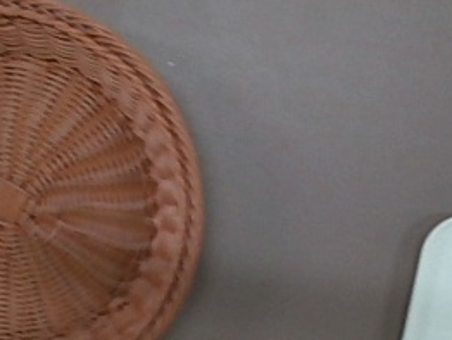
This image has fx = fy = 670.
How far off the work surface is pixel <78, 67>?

It's 23 millimetres up.

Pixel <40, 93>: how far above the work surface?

Its height is 15 millimetres.

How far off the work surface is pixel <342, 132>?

Its height is 0 millimetres.

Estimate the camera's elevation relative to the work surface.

The camera is at 510 millimetres.

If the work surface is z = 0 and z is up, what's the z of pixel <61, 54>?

Its height is 30 millimetres.

